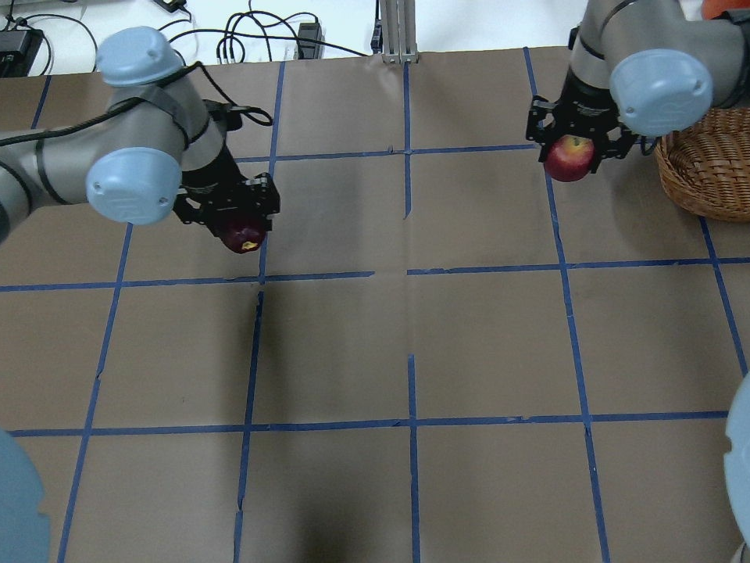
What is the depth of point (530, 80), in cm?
103.4
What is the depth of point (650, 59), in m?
0.464
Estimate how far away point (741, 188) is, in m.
0.900
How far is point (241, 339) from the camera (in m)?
0.852
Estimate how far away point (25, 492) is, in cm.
25.8
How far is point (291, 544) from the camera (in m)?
0.728
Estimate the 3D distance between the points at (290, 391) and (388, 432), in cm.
15.9
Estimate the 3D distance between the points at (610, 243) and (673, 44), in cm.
46.1
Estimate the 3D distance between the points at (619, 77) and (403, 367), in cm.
49.5
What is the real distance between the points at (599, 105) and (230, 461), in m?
0.675
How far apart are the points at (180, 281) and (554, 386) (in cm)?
61.6
